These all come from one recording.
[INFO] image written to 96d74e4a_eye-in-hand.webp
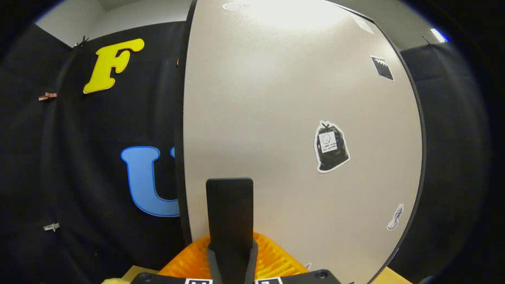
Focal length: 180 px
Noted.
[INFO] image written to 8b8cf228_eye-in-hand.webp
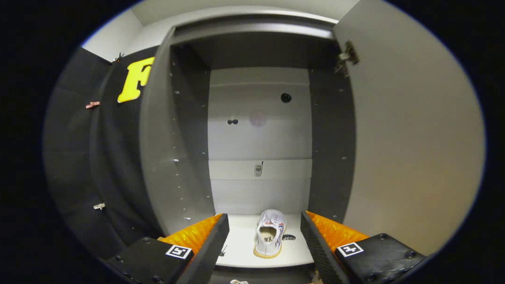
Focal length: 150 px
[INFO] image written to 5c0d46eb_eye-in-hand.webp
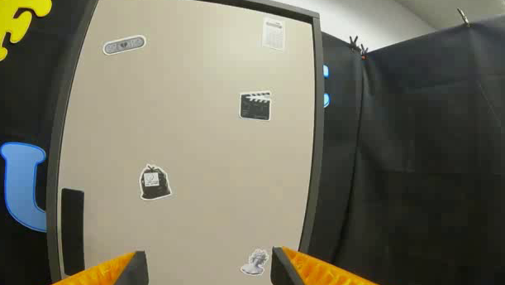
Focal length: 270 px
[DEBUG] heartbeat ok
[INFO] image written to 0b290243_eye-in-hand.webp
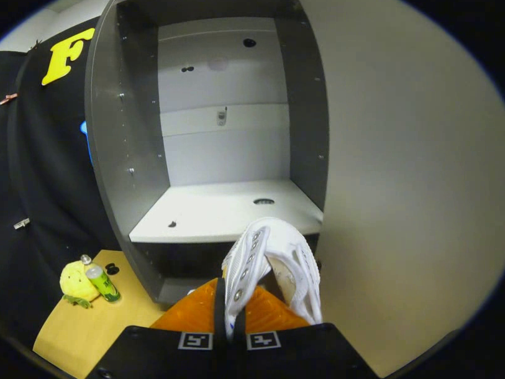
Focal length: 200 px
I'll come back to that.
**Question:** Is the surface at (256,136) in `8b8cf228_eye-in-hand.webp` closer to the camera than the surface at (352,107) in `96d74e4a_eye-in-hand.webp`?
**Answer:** no

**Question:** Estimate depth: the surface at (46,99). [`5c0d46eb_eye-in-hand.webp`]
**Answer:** 65 cm

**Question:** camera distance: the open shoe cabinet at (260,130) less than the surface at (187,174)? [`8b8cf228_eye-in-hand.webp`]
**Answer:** no

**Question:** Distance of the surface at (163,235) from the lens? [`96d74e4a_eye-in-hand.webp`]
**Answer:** 52 cm

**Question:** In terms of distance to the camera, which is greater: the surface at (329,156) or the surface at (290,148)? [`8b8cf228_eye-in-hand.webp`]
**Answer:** the surface at (290,148)

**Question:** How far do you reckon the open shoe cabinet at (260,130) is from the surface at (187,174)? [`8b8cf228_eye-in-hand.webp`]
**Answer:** 26 cm

